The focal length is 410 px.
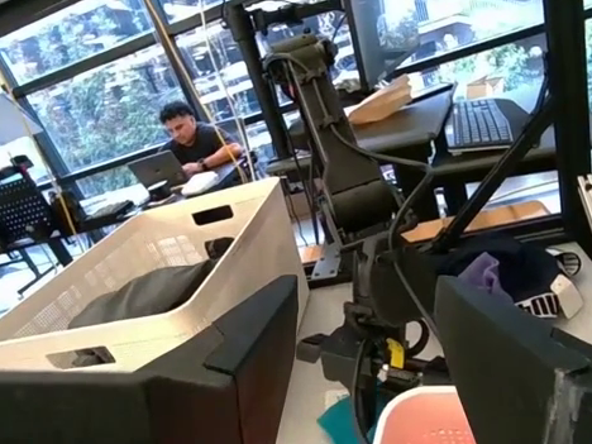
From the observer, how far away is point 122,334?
0.402 metres

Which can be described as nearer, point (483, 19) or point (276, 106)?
point (276, 106)

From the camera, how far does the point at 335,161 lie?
428 mm

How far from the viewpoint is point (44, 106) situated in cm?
367.5

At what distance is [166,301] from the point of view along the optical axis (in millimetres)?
435

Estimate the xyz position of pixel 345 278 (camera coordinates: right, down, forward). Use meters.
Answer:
(0.092, 0.104, 0.746)

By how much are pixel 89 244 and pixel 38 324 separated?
2.198 metres

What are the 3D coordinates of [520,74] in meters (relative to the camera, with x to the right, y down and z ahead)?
(1.710, -1.127, 3.002)

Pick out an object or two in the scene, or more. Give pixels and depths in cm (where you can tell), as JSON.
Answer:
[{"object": "pink garment", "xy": [424, 426], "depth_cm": 20.6}, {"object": "table", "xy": [206, 182]}]

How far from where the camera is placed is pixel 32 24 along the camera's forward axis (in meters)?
3.436

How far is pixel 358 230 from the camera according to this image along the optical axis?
0.414 m

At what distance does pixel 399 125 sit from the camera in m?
1.020

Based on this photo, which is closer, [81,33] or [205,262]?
[205,262]

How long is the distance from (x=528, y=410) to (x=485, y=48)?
3.506 metres

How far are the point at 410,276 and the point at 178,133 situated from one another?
2.479 meters

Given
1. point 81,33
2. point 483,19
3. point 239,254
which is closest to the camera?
point 239,254

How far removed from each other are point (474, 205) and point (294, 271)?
0.305m

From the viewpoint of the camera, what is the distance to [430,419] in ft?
0.671
